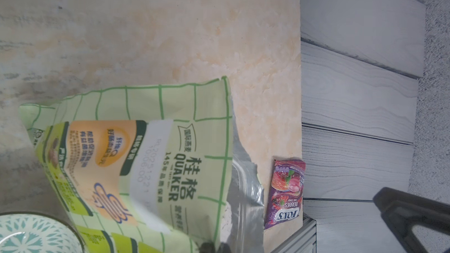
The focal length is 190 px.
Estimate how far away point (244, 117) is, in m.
0.387
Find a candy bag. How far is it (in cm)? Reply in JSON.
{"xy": [289, 170], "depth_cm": 45.6}
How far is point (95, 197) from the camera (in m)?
0.140
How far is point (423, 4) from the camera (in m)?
0.368
